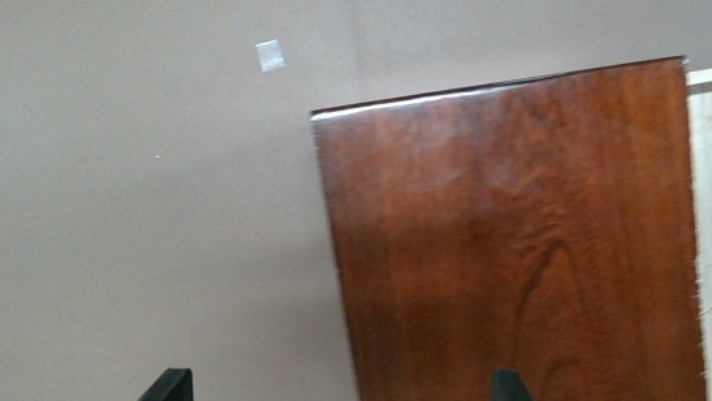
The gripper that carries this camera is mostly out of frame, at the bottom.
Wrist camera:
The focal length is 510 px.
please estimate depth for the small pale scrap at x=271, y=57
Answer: It's about 54.1 cm away.
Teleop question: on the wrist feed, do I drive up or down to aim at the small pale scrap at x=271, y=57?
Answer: In the picture, up.
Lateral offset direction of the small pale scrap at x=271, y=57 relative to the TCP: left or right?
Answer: My answer: left.
